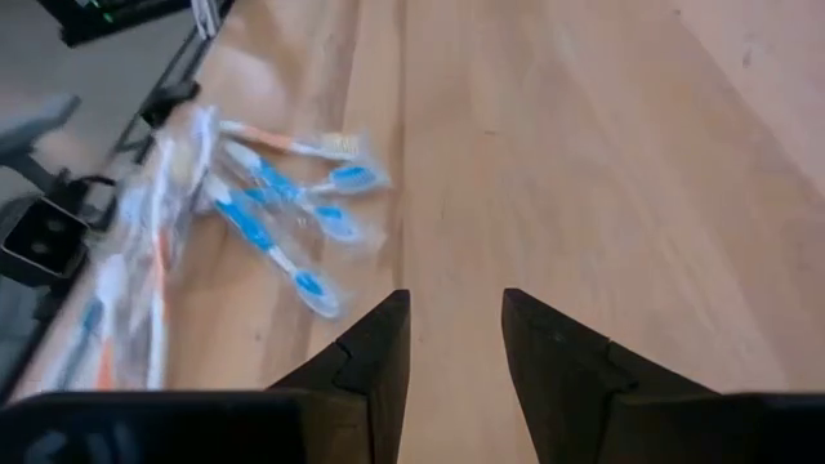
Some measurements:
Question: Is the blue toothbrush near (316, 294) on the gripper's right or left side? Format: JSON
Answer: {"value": "left"}

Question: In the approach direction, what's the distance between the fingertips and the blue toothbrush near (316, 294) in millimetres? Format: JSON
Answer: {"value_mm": 95}

